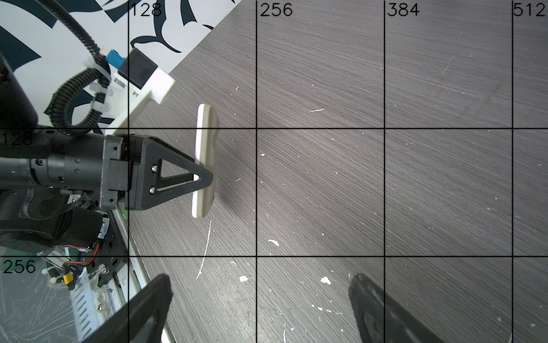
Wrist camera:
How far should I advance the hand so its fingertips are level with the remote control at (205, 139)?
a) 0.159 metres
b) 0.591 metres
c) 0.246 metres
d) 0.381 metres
a
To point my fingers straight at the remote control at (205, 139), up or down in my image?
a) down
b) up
b
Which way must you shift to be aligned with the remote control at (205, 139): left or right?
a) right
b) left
b
